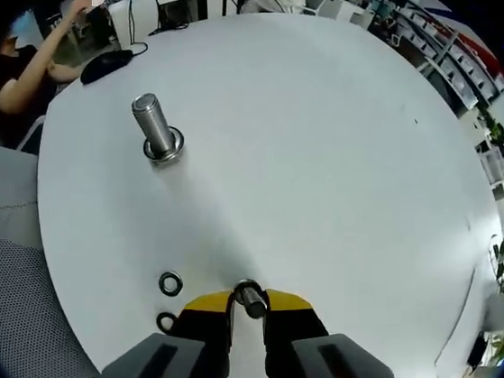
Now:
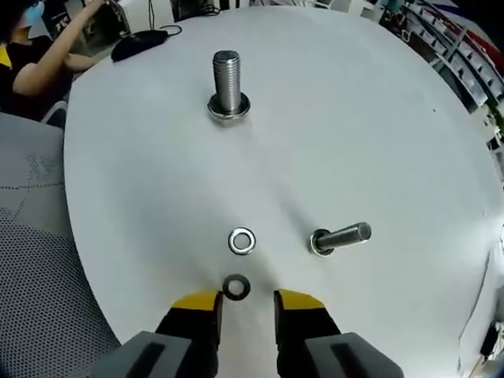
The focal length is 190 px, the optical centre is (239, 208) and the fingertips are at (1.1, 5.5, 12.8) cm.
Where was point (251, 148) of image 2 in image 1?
[194, 181]
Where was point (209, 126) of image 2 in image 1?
[148, 167]
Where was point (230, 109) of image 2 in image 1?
[165, 150]
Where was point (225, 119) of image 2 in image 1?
[160, 162]
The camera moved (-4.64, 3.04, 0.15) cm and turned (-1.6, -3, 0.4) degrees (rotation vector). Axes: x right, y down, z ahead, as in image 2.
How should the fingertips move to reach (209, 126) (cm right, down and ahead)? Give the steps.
In image 1: (148, 167)
Lens distortion: too large to triangulate
Depth ≈ 15.8 cm
Right of the camera ≈ -2.7 cm
Down from the camera ≈ -7.3 cm
Offset = (right, down, depth) − fingertips = (-2.7, -7.3, 15.8) − (1.1, 5.5, 12.8) = (-3.8, -12.8, 3.0) cm
Between the fingers? no
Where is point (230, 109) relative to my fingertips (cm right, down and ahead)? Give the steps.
In image 1: (165, 150)
Lens distortion: too large to triangulate
Depth ≈ 14.1 cm
Right of the camera ≈ -0.8 cm
Down from the camera ≈ -8.1 cm
Offset = (right, down, depth) − fingertips = (-0.8, -8.1, 14.1) − (1.1, 5.5, 12.8) = (-1.9, -13.6, 1.3) cm
Between the fingers? no
